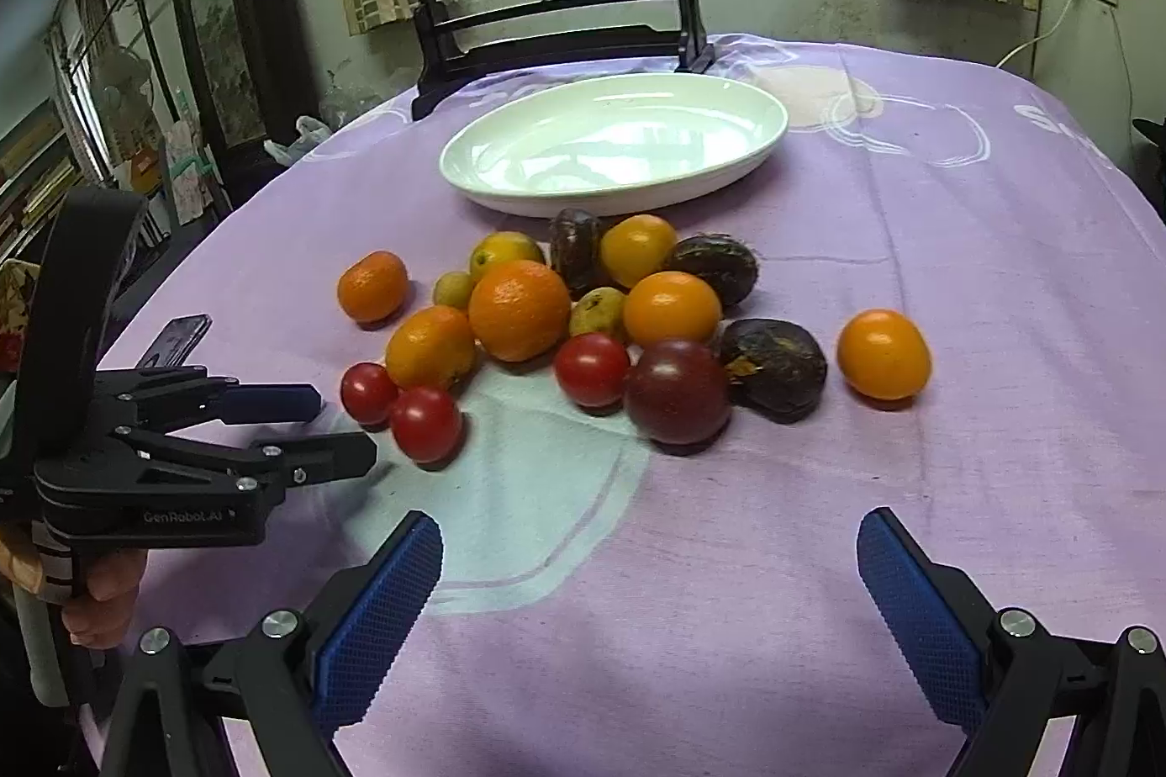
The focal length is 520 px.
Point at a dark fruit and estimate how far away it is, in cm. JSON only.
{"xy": [678, 385], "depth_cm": 17.3}
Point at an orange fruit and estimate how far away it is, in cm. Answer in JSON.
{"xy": [519, 302], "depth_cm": 20.9}
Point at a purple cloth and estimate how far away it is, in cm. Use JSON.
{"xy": [650, 681], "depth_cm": 13.3}
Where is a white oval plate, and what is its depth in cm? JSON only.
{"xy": [631, 143], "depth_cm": 37.7}
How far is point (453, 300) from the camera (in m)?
0.25
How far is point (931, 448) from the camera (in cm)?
17.5
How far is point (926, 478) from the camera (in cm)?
16.7
